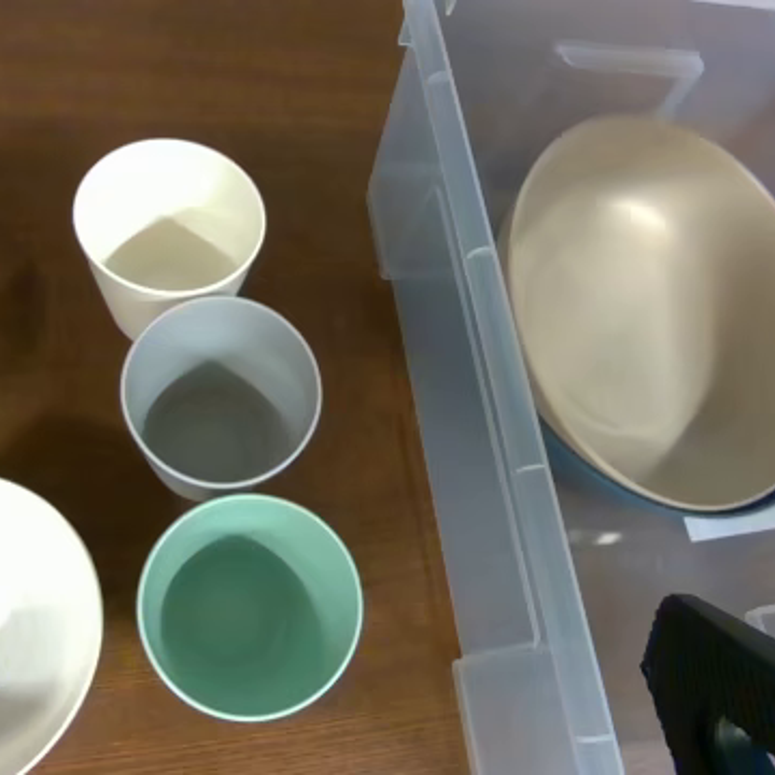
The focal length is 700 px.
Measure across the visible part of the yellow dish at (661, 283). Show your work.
Physical span ≈ 20.6 cm
Edge pixels: (620, 117), (718, 510)
Apparent span = sqrt((718 - 620)^2 + (510 - 117)^2) = 405 px
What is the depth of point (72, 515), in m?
0.319
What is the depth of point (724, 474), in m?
0.351
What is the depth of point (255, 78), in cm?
43.3
